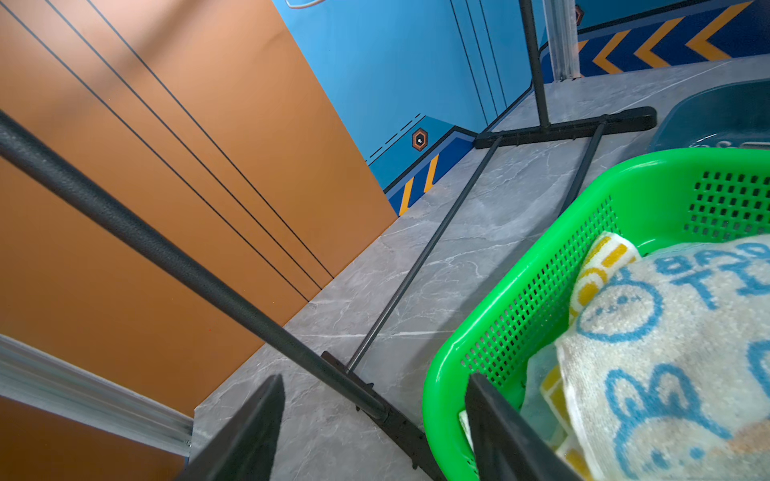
### gripper pushed 7.5 cm where it points... still short of the bunny towel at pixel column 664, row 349?
no

### What is the lateral distance, with direction, from the gripper tips to the green basket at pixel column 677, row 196, in centimeters?
About 32.2 cm to the right.

### Determine the left-right offset of the bunny towel from the fingertips. Use centimeters.
For the bunny towel: 15.8 cm to the right.

### Please tell me the depth of the green basket as seen from the camera. Use centimeters.
Its depth is about 28.9 cm.

